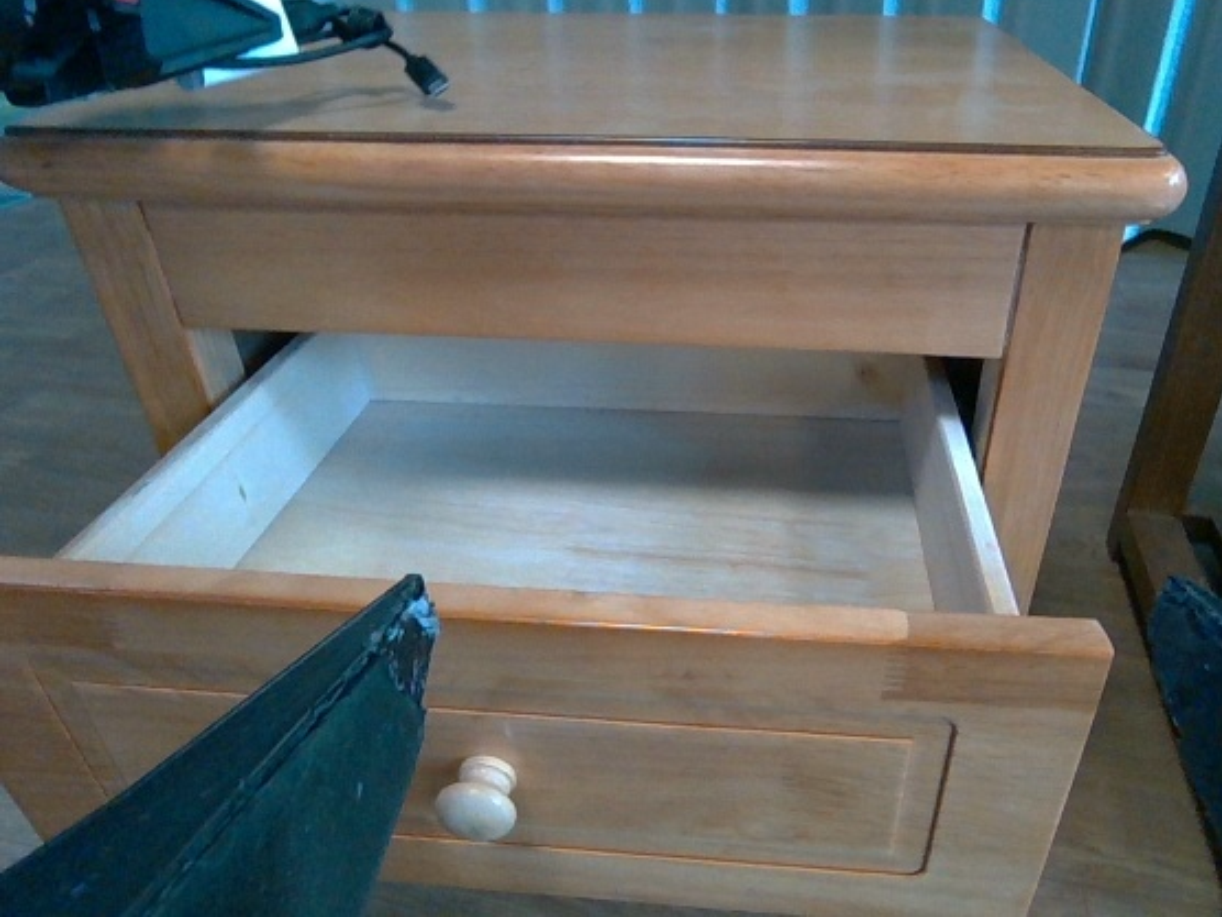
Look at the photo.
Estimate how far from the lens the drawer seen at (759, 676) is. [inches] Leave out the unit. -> 9.8
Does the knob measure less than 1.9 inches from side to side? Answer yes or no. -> Yes.
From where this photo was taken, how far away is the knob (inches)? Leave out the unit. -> 10.5
